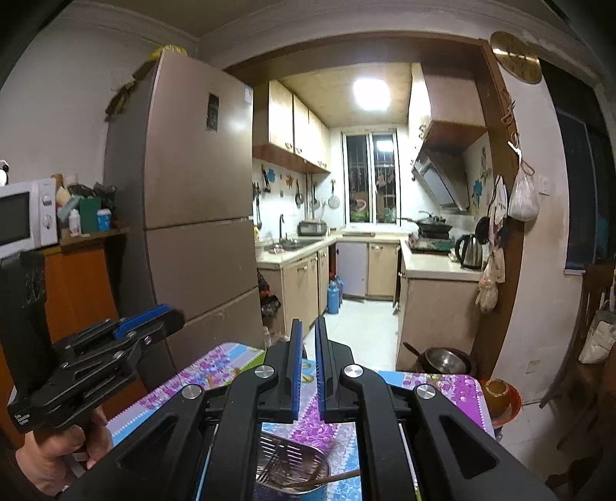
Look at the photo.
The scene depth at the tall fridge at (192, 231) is 31 inches.
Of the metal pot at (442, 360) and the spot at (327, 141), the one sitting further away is the spot at (327, 141).
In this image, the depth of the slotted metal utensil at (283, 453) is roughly 10 inches.
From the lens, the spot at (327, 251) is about 100 inches away.
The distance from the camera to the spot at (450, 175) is 61 inches.
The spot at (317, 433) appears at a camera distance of 14 inches.
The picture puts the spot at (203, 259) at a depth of 33 inches.
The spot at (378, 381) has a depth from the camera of 3 inches.
